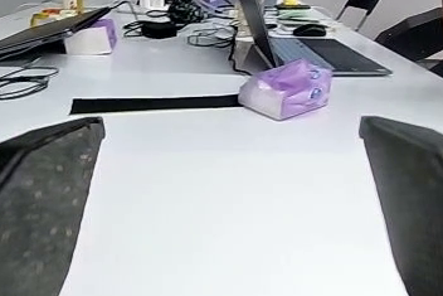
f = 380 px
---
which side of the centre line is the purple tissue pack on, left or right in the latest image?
Right.
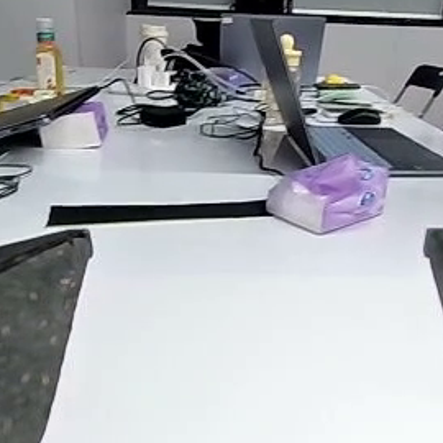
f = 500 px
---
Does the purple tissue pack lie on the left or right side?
Right.
